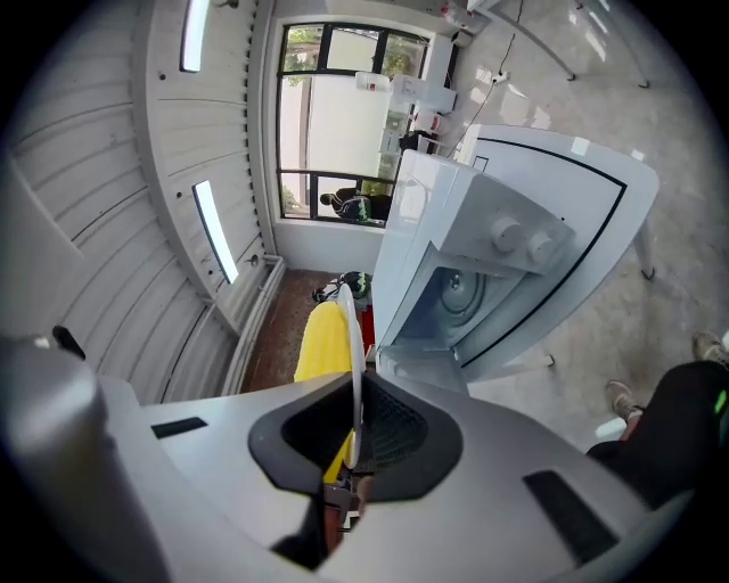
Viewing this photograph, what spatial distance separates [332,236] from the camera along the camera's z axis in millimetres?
3434

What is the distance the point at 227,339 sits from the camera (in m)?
2.295

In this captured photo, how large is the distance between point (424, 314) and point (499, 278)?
27.7 centimetres

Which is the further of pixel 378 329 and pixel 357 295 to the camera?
pixel 357 295

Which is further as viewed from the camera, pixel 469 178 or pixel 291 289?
pixel 291 289

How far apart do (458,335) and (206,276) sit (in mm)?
2424

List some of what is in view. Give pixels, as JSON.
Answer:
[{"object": "corn", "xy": [321, 341]}, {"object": "plate", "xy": [355, 331]}]

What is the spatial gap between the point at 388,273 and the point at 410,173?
0.230 m

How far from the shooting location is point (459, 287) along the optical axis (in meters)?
0.447

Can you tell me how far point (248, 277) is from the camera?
290.4cm

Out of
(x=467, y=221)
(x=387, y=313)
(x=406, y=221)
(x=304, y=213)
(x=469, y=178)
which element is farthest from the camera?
(x=304, y=213)

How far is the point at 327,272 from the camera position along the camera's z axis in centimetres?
408.0

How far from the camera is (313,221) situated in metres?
3.346

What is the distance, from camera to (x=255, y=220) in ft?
9.408

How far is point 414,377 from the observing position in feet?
1.336

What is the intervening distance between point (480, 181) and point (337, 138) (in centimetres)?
336.2

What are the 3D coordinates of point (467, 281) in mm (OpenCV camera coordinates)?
(271, -20, 413)

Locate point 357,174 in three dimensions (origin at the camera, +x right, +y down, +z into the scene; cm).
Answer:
(-13.6, -209.8, 280.8)
